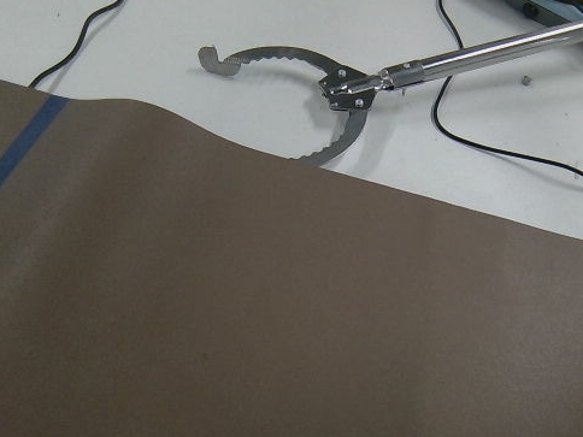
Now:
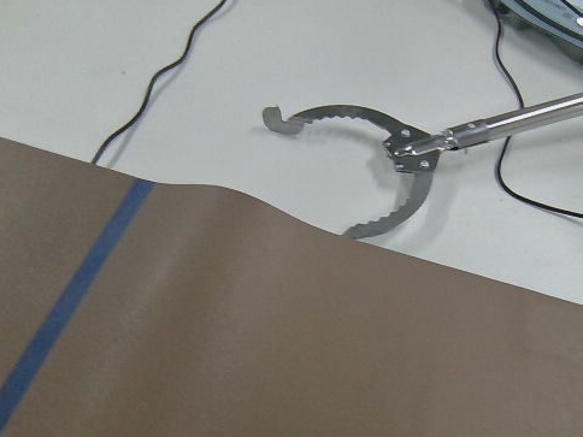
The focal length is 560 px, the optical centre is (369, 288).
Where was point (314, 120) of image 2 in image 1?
[252, 61]
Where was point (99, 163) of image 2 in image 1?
hidden
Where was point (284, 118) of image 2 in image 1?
[221, 58]
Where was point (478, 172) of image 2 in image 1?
[415, 114]
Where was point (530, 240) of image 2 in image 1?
[463, 177]
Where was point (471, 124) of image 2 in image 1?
[407, 64]
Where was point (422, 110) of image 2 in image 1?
[361, 54]
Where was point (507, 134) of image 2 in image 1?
[444, 75]
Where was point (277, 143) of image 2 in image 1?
[214, 84]
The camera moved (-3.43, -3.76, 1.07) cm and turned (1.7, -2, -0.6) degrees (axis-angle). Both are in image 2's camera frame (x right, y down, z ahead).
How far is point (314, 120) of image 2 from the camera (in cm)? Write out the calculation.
In image 1: (252, 61)
Lens distortion: small
With the camera's turn undone = (252, 61) rotated by (-1.7, 2, 0.6) degrees = (276, 80)
Disparity in y = 80 − 120 = -40 px
Pixels from centre = 80 − 288 = -208 px
Depth = (focal length × move down − pixels from centre × move ahead) ÷ disparity = (560 × (-3.76) − (-208) × 1.07) ÷ (-40) = (-2105.6 − (-222.56)) ÷ (-40) = -1883.04 ÷ (-40) = 47.1 cm
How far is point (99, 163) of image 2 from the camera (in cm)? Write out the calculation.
In image 1: hidden, so can't triangulate
Depth ≈ 42.5 cm
